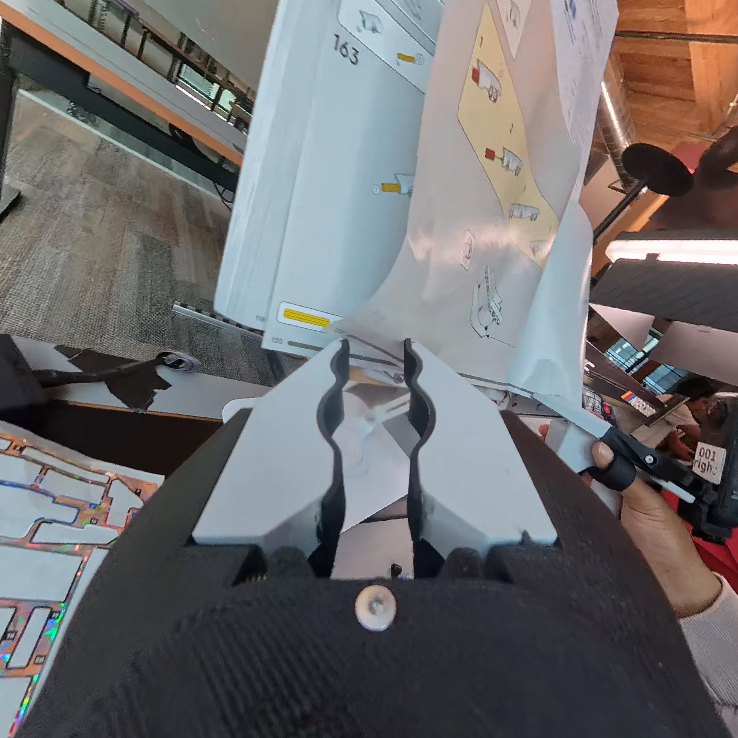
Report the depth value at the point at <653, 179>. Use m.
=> The depth is 1.890 m.
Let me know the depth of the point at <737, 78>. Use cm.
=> Depth: 291.6 cm.
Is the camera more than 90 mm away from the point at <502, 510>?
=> no
